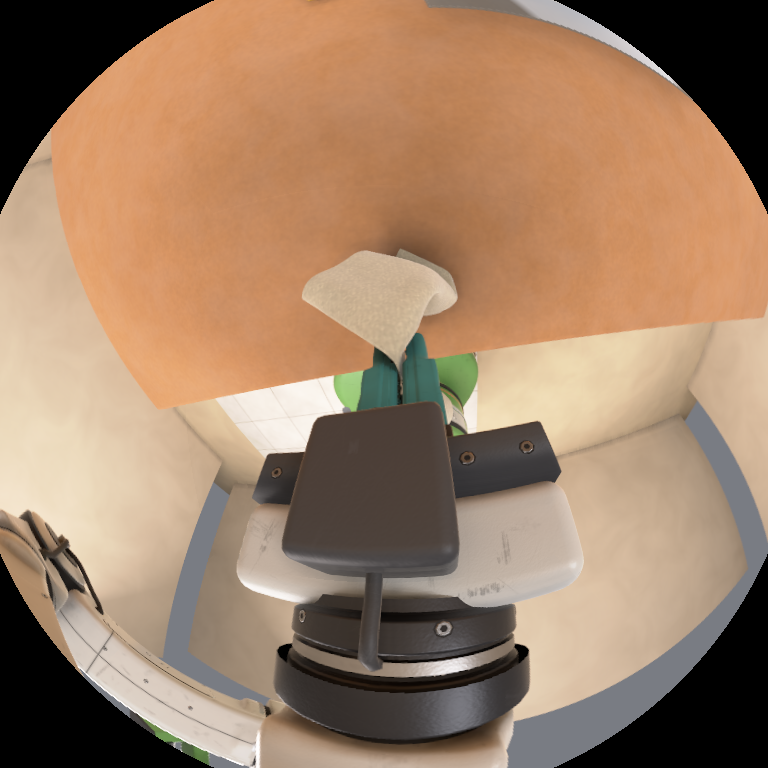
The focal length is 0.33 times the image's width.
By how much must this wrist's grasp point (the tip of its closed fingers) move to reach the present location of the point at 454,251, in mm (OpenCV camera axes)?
(47, -93, 30)

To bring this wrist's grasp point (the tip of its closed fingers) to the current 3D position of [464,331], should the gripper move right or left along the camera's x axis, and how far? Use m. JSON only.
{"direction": "right", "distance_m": 0.067}

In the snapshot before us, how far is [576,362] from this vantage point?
3.542ft

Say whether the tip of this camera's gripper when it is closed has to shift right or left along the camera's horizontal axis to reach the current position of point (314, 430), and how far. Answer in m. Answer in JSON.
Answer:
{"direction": "left", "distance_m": 0.028}

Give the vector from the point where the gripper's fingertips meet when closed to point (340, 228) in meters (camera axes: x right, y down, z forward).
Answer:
(-0.047, -0.109, 0.022)

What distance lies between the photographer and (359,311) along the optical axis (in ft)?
0.417

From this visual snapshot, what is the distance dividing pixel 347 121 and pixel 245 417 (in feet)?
5.443

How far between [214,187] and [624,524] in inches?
92.77

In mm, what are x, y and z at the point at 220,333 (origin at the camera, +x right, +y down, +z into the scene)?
(-188, -58, 245)

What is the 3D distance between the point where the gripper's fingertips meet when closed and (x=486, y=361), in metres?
1.075

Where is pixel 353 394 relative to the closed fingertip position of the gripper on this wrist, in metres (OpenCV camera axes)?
(-0.125, 0.057, 0.780)

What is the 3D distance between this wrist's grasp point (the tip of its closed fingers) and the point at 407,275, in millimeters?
49

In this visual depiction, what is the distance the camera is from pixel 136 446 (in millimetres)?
1078

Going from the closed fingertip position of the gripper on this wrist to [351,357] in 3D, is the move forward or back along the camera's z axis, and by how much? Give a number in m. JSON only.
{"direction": "forward", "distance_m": 0.105}

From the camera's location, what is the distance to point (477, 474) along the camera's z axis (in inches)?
2.39

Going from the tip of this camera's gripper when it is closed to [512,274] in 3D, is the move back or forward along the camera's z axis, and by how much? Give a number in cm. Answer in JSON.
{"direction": "forward", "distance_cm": 3.7}

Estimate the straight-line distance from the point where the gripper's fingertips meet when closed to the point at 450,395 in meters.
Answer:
0.707

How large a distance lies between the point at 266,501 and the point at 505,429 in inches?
3.07

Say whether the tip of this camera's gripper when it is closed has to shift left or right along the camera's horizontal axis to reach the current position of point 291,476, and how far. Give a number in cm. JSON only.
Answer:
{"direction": "left", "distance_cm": 4.2}

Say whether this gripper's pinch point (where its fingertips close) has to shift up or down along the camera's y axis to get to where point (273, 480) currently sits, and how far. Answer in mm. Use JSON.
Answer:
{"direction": "down", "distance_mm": 50}
